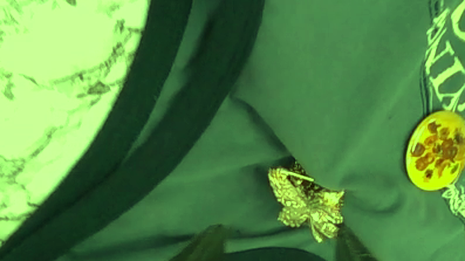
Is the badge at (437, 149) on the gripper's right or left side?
right

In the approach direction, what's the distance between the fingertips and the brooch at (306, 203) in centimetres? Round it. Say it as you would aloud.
four centimetres

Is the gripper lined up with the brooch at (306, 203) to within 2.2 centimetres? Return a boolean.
false

